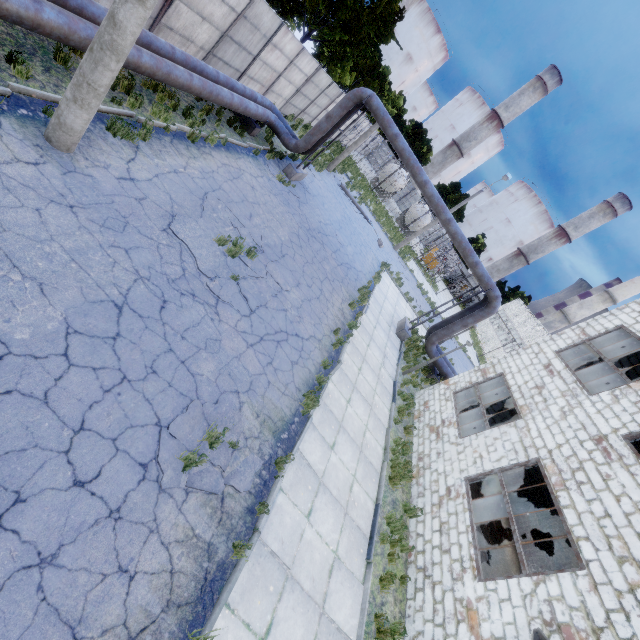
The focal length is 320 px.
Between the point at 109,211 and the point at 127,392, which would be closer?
the point at 127,392

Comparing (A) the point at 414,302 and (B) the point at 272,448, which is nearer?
(B) the point at 272,448

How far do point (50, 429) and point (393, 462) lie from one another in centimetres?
908

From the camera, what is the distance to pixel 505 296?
5681cm

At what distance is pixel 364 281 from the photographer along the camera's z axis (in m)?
17.8

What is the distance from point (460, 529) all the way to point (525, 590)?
1.94 meters

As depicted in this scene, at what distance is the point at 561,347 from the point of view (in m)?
11.7

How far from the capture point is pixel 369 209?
29.8 m

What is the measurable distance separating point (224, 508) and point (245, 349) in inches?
131

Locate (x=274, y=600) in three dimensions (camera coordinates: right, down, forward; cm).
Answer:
(-74, 457, 521)

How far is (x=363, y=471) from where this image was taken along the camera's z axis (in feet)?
29.2

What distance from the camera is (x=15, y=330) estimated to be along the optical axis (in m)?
4.29

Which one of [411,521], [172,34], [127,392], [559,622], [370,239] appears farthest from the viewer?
[370,239]

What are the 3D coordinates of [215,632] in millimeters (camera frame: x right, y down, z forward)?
(-1427, 4269, 4371)

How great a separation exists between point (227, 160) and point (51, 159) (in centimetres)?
670

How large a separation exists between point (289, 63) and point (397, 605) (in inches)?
917

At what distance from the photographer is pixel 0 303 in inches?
169

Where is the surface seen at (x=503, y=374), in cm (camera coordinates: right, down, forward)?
(717, 213, 1251)

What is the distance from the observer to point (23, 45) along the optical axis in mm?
6859

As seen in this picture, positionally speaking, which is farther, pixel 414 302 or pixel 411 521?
pixel 414 302

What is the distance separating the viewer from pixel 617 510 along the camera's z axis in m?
6.57

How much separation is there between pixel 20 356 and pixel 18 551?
2.25 meters

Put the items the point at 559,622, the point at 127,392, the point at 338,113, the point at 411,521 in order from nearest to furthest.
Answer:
the point at 127,392 < the point at 559,622 < the point at 411,521 < the point at 338,113
